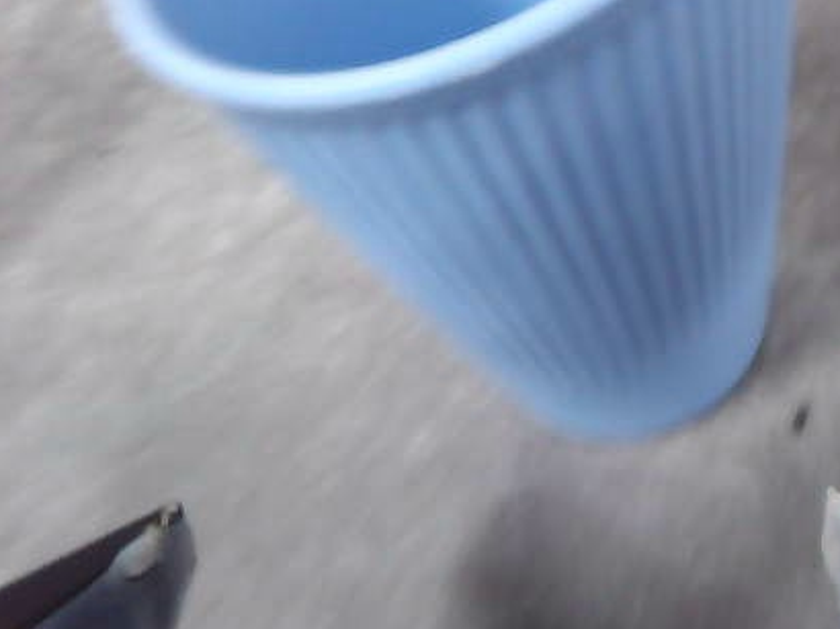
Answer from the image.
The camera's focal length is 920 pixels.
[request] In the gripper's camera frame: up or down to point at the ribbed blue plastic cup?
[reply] Up.
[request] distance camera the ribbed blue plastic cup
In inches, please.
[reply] 3.3 inches.
